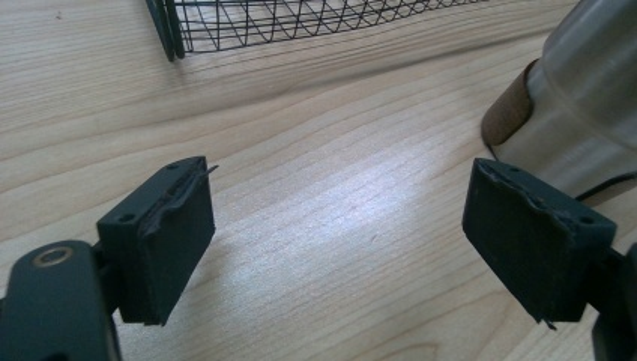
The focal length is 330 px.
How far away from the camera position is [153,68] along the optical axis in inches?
6.06

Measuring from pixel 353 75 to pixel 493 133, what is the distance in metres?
0.075

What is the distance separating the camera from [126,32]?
0.534ft

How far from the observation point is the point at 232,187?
0.129m

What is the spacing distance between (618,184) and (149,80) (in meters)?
0.207

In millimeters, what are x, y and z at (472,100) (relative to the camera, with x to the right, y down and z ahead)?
(85, -44, 179)

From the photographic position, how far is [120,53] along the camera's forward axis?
0.510ft

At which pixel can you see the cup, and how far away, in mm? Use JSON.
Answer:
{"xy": [586, 83], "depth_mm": 112}

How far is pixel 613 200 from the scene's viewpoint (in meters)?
0.158

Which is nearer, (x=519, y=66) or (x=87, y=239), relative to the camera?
(x=87, y=239)

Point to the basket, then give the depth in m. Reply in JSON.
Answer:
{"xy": [301, 18], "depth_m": 0.191}

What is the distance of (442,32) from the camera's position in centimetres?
20.8

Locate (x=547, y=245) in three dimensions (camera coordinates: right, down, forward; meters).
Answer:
(0.049, 0.014, 0.069)

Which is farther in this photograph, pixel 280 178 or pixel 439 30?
pixel 439 30

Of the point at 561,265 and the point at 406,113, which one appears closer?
the point at 561,265

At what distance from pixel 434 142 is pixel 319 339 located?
0.104m

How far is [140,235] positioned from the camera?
6.4cm

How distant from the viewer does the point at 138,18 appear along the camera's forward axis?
169mm

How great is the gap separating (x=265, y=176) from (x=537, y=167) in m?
0.118
